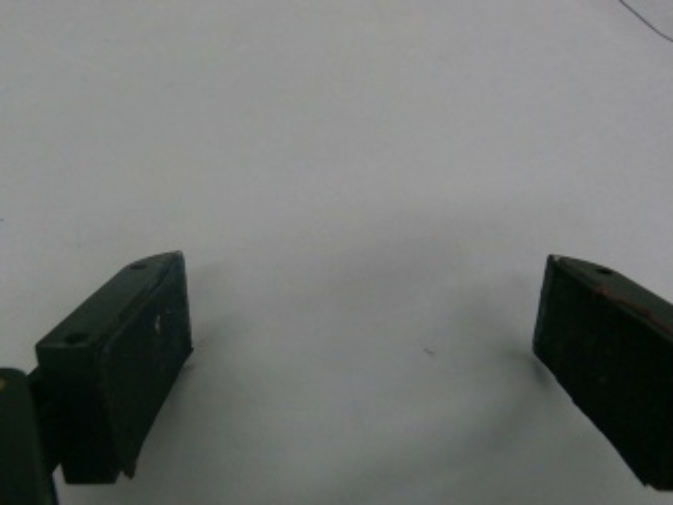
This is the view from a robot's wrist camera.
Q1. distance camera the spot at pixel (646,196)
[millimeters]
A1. That's 187 millimeters.

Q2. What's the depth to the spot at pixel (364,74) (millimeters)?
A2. It's roughly 194 millimeters from the lens.

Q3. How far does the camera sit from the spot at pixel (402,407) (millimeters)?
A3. About 145 millimeters from the camera.

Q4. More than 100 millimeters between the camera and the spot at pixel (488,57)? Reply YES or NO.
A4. YES

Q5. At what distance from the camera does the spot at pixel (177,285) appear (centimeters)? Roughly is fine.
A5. About 9 centimeters from the camera.

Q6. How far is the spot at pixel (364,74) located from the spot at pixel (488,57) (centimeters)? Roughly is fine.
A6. About 6 centimeters apart.

